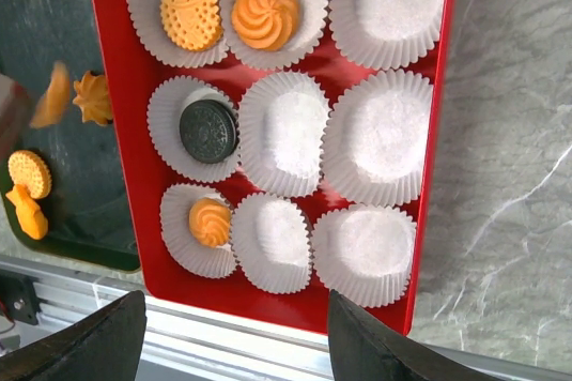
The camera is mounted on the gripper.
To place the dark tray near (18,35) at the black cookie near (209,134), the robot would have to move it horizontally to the right in the image.
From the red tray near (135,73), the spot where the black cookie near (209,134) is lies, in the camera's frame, 50 millimetres right, 38 millimetres down and 17 millimetres forward.
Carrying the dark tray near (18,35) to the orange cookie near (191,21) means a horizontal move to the right in the frame.
